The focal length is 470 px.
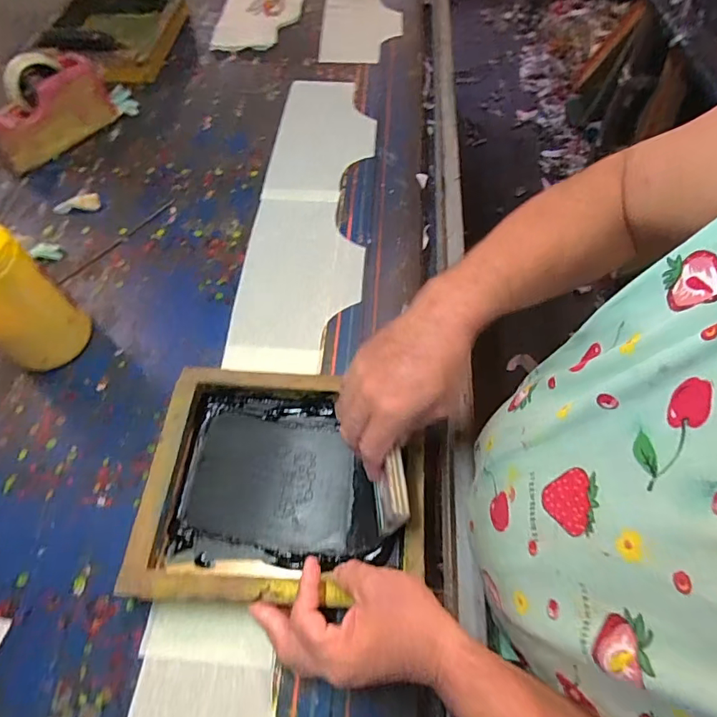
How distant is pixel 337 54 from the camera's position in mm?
1113

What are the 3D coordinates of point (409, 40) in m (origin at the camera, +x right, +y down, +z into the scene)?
(0.111, -0.686, 0.991)

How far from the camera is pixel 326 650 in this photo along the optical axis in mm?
366

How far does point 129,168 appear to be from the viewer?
768 millimetres

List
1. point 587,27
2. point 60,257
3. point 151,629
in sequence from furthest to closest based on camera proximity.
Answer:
point 587,27 → point 60,257 → point 151,629

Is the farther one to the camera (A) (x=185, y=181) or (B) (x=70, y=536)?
(A) (x=185, y=181)

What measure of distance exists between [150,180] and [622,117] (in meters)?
1.594

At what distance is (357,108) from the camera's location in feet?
2.724

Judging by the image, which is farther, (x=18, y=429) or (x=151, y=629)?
(x=18, y=429)

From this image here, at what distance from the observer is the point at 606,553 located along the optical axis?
0.287 m

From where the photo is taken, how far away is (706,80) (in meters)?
1.260

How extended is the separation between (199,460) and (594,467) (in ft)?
1.279

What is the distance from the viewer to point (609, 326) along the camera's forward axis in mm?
345

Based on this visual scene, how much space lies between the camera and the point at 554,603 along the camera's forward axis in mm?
332

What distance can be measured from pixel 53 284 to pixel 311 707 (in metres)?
0.507

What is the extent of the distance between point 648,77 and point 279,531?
5.818 ft

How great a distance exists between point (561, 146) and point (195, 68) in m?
1.704

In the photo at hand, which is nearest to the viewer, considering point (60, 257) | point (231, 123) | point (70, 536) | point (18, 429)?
point (70, 536)

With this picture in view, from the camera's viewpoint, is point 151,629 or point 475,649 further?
point 151,629

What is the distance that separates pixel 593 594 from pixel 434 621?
0.129 metres

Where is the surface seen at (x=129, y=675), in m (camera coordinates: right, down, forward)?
(-0.201, 0.279, 0.439)

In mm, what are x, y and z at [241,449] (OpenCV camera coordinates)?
(-127, 99, 531)

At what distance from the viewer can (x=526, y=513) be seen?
362 millimetres
